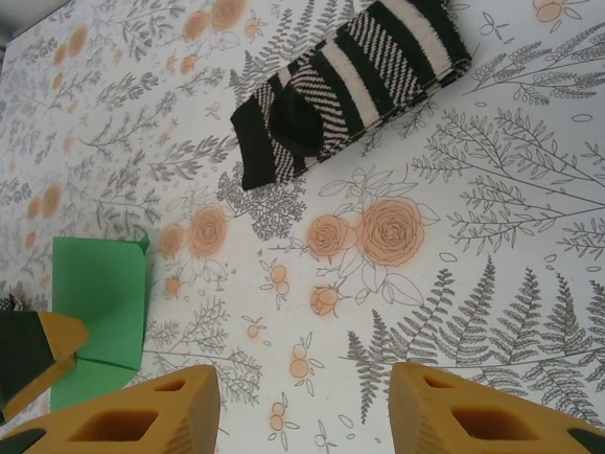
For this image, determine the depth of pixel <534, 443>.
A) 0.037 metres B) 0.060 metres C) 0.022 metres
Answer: B
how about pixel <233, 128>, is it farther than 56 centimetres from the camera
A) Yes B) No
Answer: B
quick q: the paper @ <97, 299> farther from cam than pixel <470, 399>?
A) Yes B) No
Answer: A
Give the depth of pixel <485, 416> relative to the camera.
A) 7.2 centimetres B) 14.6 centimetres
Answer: A
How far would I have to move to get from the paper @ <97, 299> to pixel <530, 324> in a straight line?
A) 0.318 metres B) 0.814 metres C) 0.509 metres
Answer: A
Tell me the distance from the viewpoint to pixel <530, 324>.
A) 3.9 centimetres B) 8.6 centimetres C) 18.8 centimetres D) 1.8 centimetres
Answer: C
